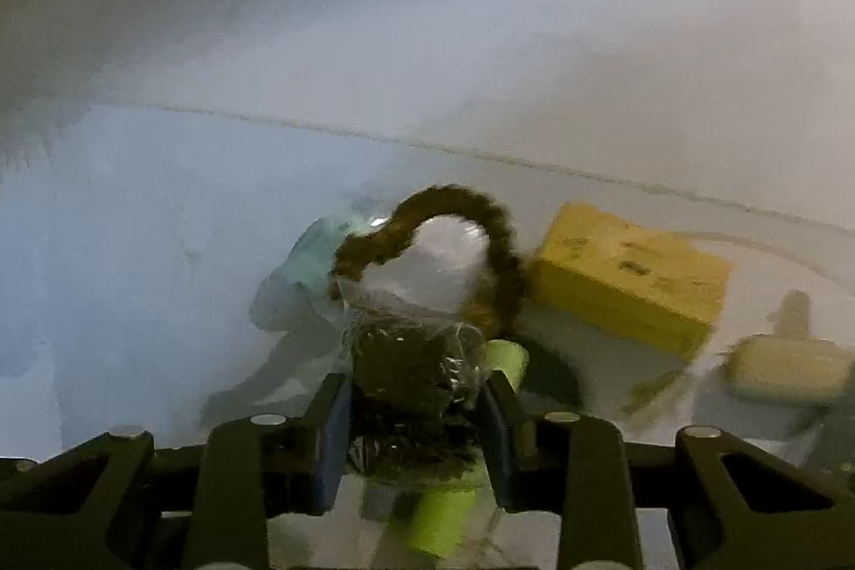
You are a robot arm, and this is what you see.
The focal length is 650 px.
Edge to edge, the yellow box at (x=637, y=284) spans 41 mm.
